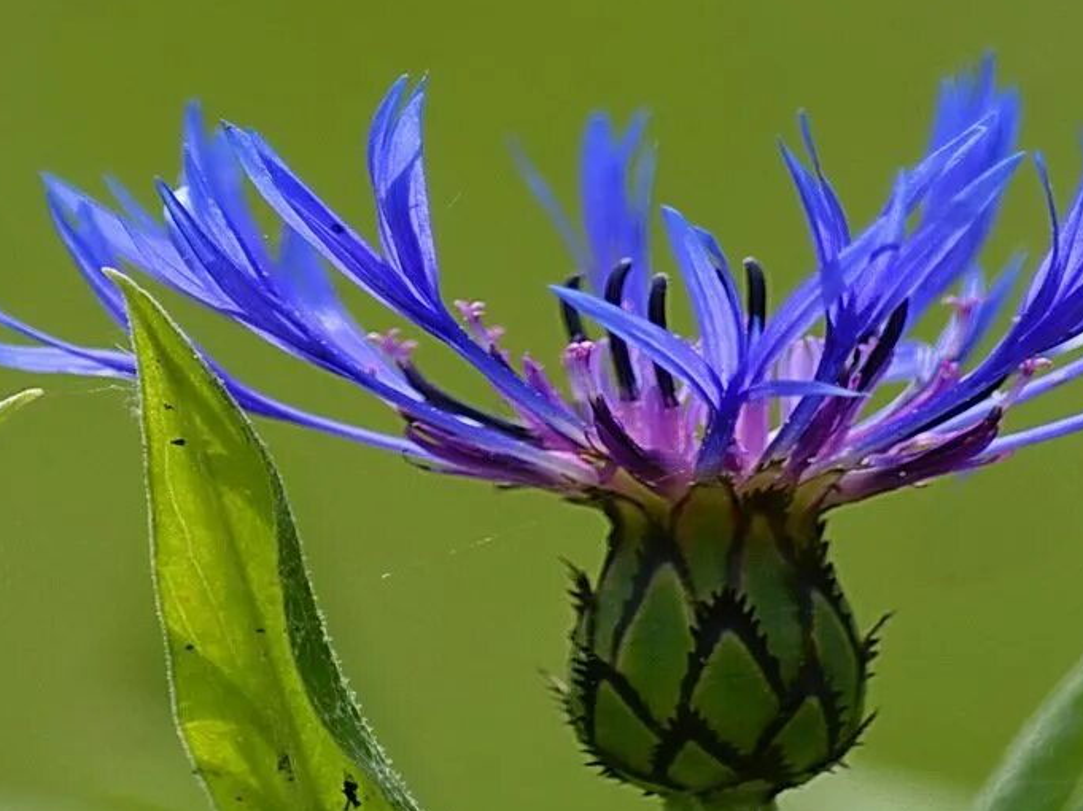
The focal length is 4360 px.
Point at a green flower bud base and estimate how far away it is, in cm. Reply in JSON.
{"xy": [716, 646], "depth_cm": 18.0}
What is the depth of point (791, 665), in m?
0.181
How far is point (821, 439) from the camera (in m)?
0.185
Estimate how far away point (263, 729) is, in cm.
16.2
